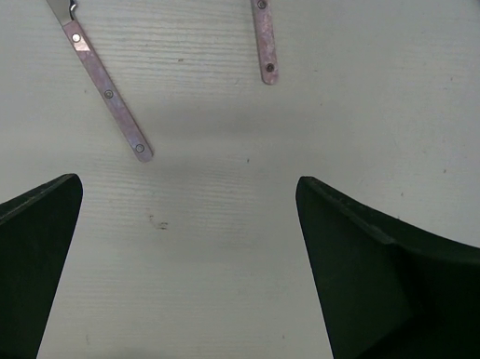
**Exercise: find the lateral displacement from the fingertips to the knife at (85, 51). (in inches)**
From here, 3.2 in left.

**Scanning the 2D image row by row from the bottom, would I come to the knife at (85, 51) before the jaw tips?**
No.

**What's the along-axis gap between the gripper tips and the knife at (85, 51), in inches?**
About 5.3 in along the axis.

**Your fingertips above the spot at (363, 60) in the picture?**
No.

